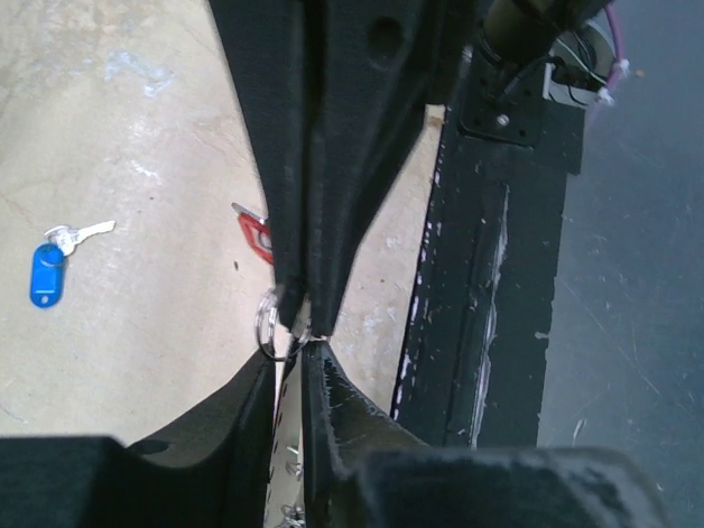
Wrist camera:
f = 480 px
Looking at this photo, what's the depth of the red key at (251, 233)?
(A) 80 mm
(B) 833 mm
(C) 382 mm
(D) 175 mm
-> C
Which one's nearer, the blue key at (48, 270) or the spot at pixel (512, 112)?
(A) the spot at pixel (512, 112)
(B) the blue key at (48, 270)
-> B
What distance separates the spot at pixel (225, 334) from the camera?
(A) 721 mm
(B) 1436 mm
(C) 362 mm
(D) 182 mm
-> C
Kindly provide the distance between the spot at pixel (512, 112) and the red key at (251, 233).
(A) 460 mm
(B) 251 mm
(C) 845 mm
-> B
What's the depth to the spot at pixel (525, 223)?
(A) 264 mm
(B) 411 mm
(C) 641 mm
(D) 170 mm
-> B
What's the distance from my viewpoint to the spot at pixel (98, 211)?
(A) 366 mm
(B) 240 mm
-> A
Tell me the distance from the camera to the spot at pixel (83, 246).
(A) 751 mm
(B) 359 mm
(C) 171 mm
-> B
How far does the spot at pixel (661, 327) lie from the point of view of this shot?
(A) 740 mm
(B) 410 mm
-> B
